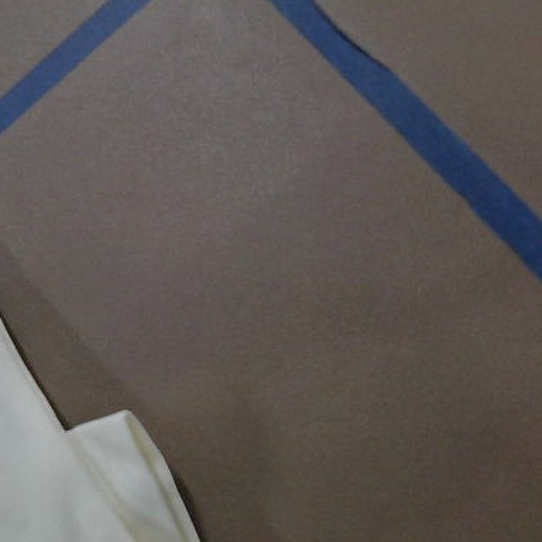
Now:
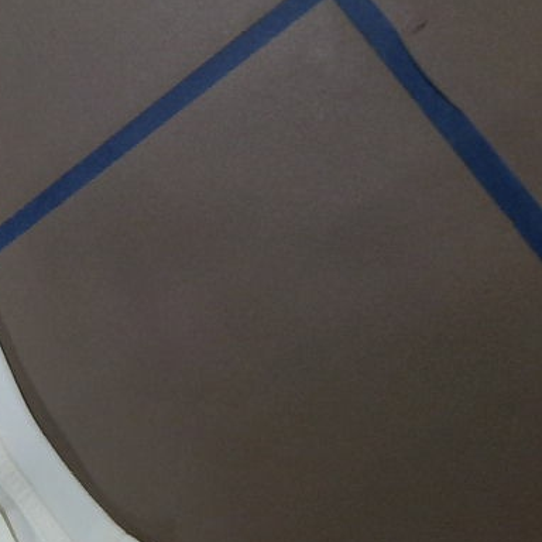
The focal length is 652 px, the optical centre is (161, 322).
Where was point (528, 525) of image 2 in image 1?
out of view
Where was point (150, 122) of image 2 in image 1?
[4, 114]
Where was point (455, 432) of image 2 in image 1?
[424, 485]
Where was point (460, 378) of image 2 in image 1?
[424, 411]
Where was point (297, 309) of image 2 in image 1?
[203, 336]
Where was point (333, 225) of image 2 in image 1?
[241, 223]
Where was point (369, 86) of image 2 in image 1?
[270, 48]
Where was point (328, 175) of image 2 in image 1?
[229, 161]
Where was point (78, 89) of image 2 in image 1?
out of view
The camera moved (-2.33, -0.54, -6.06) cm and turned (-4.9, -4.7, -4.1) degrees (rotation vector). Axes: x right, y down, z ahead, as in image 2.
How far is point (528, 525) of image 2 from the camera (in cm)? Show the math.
In image 1: out of view, so can't triangulate
Estimated depth: about 20.6 cm
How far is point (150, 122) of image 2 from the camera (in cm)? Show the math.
In image 1: (4, 114)
Lens distortion: small
Corrected for the turn = (4, 114) rotated by (4.9, 4.7, 4.1) degrees = (73, 45)
Parallax in x = 73 - 150 = -77 px
Pixels from centre = 73 - 161 = -88 px
Depth = (focal length * move right - pixels from centre * move ahead) / parallax = (652 * (-2.33) - (-88) * (-6.06)) / (-77) = (-1519.16 - 533.28) / (-77) = -2052.44 / (-77) = 26.7 cm
